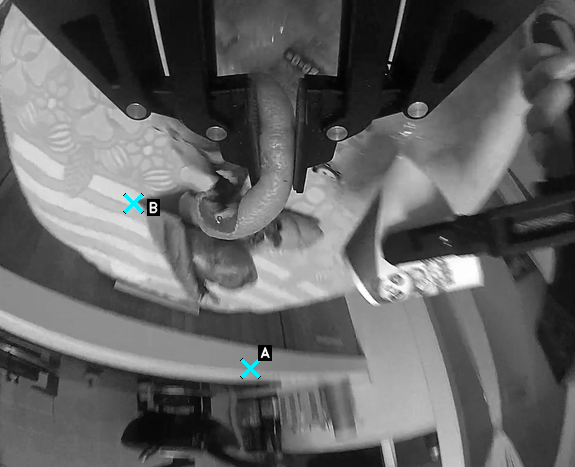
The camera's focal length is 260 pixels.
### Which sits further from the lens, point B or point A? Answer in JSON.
{"estimate": "point A"}

